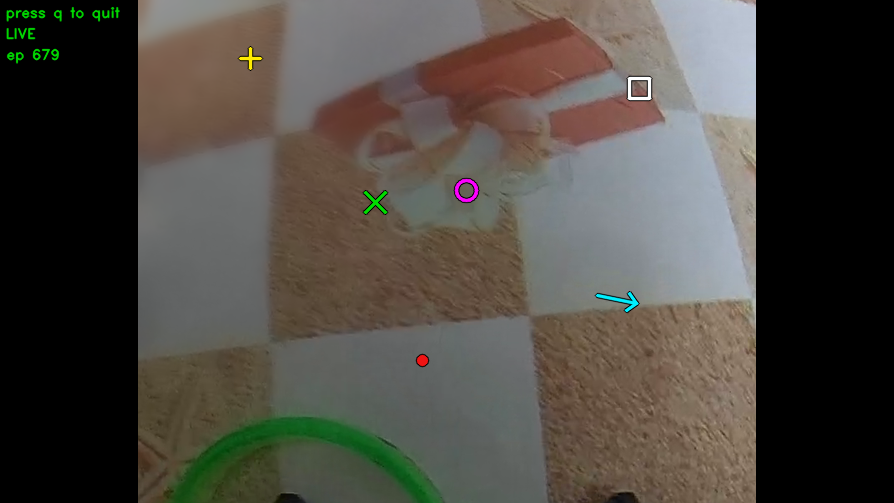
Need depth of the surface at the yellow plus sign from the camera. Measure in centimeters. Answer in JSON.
{"result_cm": 16.3}

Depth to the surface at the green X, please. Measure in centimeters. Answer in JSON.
{"result_cm": 14.1}

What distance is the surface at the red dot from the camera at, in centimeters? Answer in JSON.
{"result_cm": 12.5}

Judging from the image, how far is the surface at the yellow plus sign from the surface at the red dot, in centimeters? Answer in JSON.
{"result_cm": 12.1}

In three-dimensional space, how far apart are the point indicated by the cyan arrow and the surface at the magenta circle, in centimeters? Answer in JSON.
{"result_cm": 5.5}

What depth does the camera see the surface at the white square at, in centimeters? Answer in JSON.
{"result_cm": 15.5}

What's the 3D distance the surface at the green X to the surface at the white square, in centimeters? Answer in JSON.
{"result_cm": 9.3}

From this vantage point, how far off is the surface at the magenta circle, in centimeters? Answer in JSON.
{"result_cm": 14.1}

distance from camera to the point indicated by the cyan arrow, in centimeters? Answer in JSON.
{"result_cm": 12.9}

